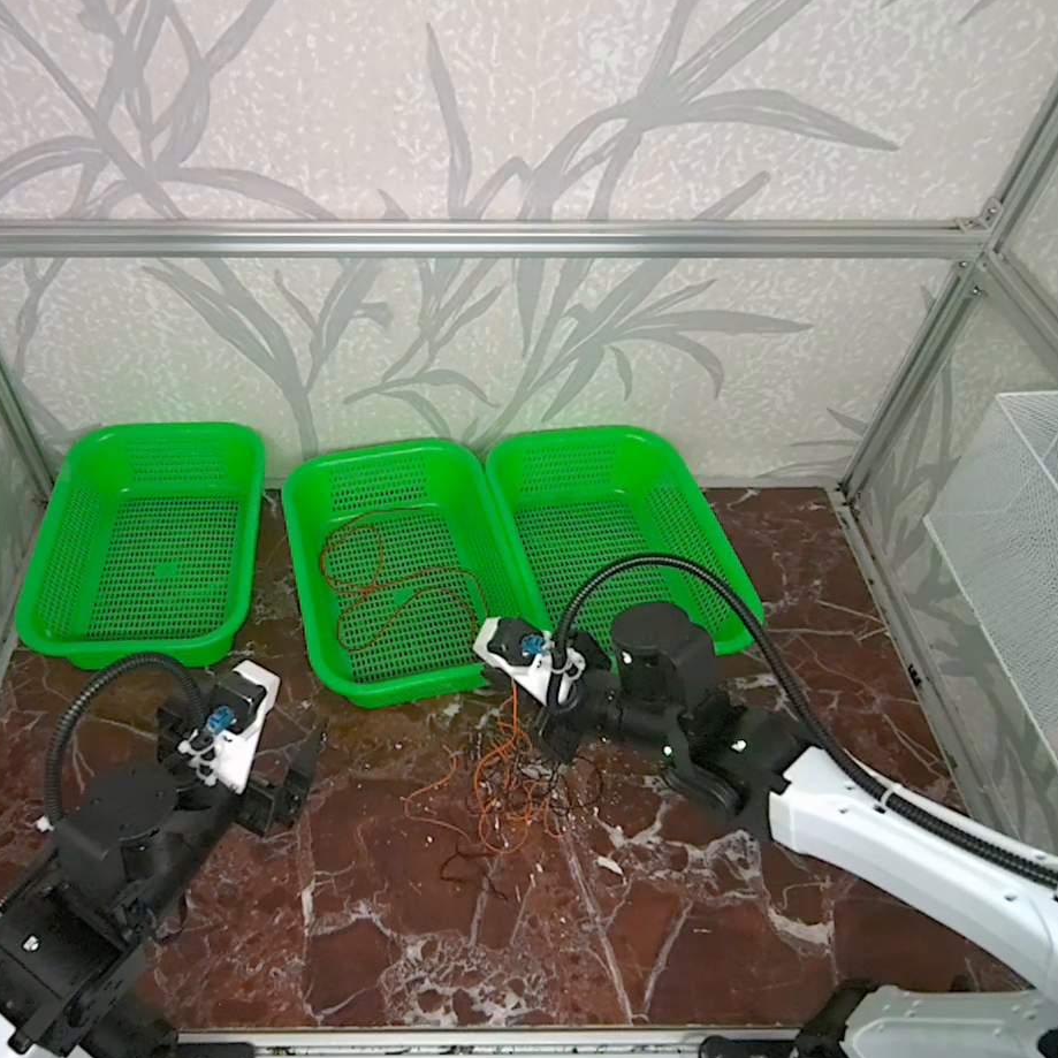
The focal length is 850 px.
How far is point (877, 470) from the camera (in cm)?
123.1
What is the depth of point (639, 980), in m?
0.815
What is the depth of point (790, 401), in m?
1.185
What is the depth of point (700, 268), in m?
1.029
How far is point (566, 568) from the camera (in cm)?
113.0
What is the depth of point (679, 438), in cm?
122.1
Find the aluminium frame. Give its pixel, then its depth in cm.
(980, 240), 95.9 cm
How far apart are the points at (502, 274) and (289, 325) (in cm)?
27.5
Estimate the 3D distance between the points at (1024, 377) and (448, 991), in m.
0.912
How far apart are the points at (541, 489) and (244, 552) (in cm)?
43.3
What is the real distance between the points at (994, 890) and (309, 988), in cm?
59.0
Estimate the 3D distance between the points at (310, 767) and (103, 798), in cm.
16.5
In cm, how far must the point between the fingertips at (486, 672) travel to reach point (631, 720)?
16.3
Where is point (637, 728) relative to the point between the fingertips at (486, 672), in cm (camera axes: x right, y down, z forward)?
10.6, 2.5, -13.0
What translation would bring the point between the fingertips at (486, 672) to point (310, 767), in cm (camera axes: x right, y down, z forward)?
-14.6, 5.3, -14.0
